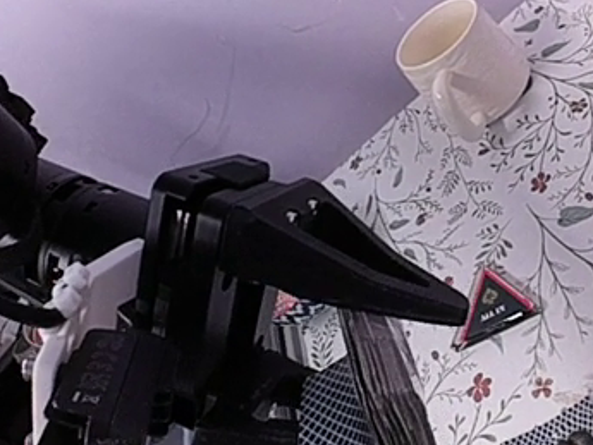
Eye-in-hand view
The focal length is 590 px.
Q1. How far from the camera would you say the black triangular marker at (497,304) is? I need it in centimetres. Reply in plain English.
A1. Its depth is about 38.0 cm.

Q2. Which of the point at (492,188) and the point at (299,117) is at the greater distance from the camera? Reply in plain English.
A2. the point at (299,117)

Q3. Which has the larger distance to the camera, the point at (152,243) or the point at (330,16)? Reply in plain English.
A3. I'd go with the point at (330,16).

